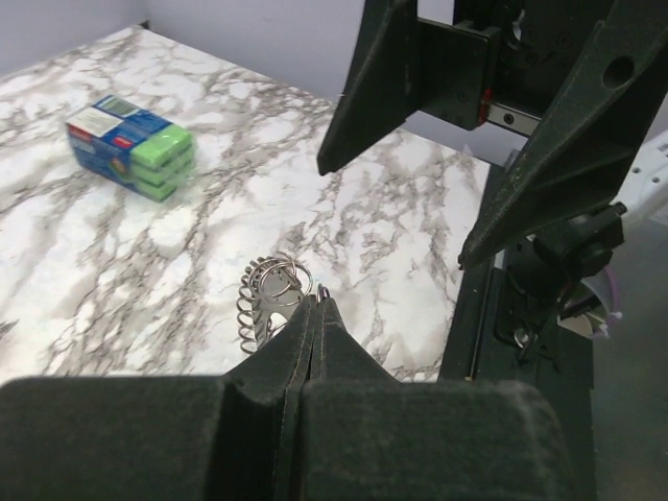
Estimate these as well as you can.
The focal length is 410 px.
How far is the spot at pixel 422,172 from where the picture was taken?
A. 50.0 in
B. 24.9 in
B
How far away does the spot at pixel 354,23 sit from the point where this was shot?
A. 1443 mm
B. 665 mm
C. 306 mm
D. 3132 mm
B
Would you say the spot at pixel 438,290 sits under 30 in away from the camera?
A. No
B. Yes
B
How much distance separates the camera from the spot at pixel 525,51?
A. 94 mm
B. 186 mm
B
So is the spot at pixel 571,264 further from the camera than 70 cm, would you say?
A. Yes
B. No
B
